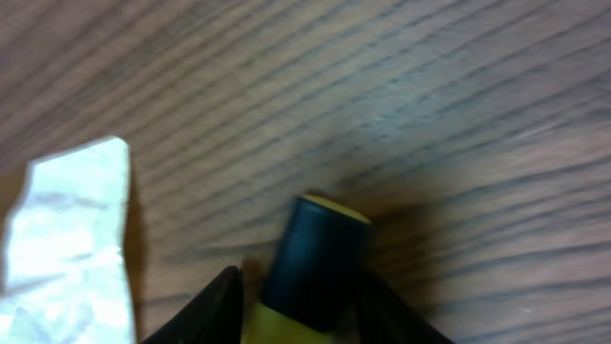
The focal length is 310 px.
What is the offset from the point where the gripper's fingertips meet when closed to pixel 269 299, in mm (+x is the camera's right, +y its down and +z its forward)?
(-10, 5, 1)

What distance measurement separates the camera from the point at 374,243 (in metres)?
0.099

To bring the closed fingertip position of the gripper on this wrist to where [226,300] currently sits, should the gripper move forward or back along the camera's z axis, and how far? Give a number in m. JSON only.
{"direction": "back", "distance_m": 0.019}

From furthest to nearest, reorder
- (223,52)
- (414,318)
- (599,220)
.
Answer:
(223,52) > (599,220) > (414,318)

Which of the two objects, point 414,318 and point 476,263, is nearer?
point 414,318

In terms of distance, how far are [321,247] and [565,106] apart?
8.2 cm

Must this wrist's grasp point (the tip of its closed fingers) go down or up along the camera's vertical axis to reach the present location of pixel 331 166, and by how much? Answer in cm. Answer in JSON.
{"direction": "up", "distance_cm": 3.6}

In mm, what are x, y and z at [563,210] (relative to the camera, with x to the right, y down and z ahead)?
(75, 11, 88)

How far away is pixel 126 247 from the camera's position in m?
0.118

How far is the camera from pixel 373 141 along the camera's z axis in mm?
100

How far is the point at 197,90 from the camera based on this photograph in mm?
115

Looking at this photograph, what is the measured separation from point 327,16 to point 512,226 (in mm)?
89

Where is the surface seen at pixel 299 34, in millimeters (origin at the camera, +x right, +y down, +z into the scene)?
(-1, -47, 107)

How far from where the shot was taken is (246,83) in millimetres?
111

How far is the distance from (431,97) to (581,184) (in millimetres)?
48

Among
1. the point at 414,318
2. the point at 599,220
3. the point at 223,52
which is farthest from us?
the point at 223,52

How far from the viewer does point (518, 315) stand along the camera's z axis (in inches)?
3.53

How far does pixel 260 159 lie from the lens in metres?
0.108

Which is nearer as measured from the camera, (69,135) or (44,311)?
(44,311)

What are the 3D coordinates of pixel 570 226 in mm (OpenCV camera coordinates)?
(77, 16, 88)

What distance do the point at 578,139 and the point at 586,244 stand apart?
0.098 feet

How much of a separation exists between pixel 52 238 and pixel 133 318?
0.041 metres

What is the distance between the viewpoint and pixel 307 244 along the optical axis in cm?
9.1

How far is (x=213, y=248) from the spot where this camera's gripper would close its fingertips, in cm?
3.6

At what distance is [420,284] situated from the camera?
96 mm

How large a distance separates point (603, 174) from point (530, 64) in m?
0.037

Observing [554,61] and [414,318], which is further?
[554,61]
